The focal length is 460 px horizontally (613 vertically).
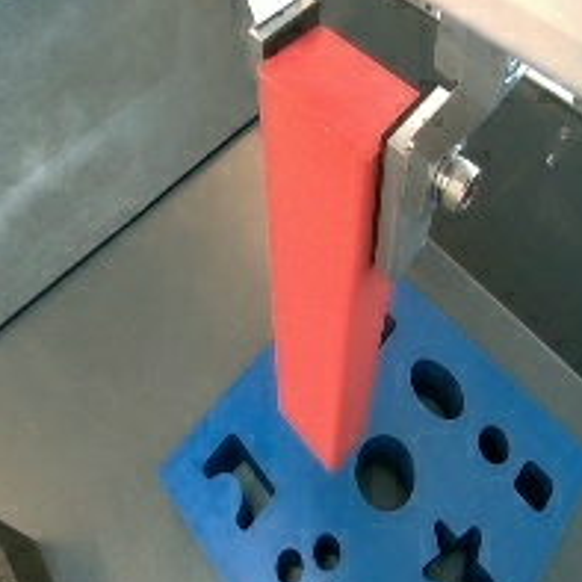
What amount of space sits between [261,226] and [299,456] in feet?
0.728

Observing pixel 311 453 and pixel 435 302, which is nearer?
pixel 311 453

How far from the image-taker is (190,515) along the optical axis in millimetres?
328

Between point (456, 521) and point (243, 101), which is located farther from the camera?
point (243, 101)

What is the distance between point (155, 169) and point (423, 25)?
311mm

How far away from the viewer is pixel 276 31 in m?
0.129

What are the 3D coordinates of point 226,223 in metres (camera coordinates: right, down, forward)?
(-0.071, -0.056, 0.511)

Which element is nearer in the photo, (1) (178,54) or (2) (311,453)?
(2) (311,453)

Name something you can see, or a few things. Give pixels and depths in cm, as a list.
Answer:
- bar [323,258]: 14.7 cm
- blue holed board [394,521]: 31.4 cm

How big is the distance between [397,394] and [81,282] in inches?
13.36

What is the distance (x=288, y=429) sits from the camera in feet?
1.148

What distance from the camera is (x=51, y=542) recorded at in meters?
0.380

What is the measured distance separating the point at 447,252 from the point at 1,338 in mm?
453

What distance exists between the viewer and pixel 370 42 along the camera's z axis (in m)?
0.474

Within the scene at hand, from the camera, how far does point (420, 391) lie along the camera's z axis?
393mm

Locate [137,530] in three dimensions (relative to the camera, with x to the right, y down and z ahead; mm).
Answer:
(-124, 145, 377)

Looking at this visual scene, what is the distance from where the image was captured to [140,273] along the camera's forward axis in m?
0.492

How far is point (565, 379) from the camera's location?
0.397 m
